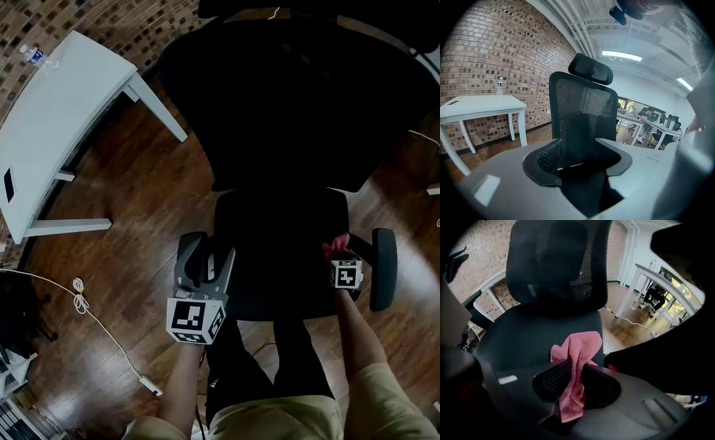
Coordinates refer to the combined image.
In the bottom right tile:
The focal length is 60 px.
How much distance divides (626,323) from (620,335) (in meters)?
0.27

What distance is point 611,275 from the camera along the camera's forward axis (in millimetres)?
1856

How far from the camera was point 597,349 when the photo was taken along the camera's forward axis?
11.0cm

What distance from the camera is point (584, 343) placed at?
11.4cm

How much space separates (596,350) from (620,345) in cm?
72.0

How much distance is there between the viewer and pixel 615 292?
1497 mm

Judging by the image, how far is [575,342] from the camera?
115 mm

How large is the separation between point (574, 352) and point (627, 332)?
924 mm

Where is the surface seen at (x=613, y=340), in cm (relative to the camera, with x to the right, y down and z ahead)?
(40.3, 14.2, 69.1)

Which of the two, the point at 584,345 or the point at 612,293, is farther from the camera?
the point at 612,293

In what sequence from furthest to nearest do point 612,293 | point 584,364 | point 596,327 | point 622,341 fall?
1. point 612,293
2. point 622,341
3. point 596,327
4. point 584,364

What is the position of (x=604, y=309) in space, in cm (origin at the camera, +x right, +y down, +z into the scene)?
(44.3, -30.3, 101.0)

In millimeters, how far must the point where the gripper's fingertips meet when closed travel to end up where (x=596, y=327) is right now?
113

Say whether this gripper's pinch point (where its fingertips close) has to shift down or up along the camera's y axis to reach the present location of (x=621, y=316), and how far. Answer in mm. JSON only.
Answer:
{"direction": "up", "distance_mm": 244}

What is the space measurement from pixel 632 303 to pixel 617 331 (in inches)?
43.80

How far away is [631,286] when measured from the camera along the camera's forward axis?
530 mm

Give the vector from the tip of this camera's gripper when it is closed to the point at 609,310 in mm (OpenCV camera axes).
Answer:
(535, -334, 887)

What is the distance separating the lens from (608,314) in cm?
94.3

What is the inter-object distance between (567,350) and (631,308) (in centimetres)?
154.7

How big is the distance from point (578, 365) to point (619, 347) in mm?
728

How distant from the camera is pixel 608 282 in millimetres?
2019

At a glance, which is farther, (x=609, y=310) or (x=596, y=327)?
(x=609, y=310)

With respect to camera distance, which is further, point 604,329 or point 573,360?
point 604,329

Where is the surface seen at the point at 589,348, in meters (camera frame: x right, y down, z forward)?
(0.020, 0.036, 0.110)

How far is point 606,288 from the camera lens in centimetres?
17.7

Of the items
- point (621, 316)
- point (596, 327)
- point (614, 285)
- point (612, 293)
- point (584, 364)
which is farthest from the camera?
point (614, 285)
